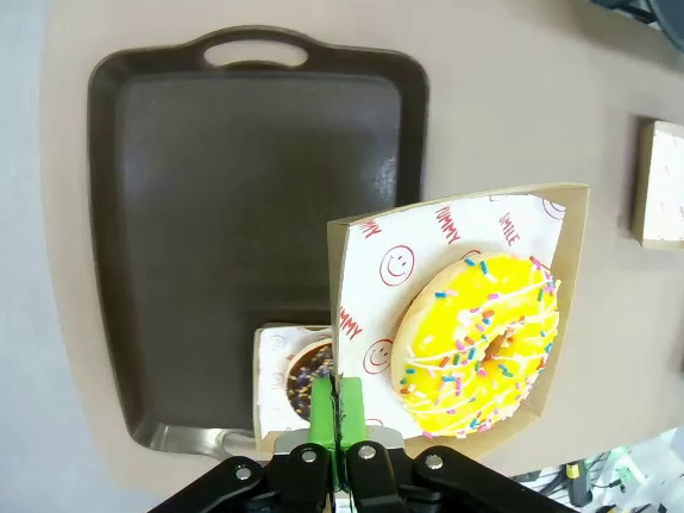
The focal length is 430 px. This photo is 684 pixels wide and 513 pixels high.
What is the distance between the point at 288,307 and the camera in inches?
15.64

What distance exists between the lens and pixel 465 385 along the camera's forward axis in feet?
0.592

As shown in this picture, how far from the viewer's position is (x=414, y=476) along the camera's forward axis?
9.5 centimetres

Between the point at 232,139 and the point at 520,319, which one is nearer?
the point at 520,319

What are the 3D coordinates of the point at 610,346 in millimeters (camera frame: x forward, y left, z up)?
(477, -349, -115)

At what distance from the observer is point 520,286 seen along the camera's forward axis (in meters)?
0.172

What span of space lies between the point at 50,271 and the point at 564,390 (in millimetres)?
608

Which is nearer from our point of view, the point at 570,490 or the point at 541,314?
the point at 541,314

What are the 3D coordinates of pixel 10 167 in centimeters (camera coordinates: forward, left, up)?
(40.5, 40.1, 11.1)

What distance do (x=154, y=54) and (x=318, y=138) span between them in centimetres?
15.9

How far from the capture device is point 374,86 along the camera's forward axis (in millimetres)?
354

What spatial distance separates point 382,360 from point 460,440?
0.074 m

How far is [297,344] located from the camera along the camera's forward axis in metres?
0.382

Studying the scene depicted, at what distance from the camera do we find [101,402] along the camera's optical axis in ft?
1.326

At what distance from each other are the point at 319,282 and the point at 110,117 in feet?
0.796

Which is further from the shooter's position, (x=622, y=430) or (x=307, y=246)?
(x=622, y=430)

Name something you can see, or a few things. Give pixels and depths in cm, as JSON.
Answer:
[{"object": "yellow-iced donut", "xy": [479, 345], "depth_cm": 17.4}]

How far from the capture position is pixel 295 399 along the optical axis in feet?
1.284
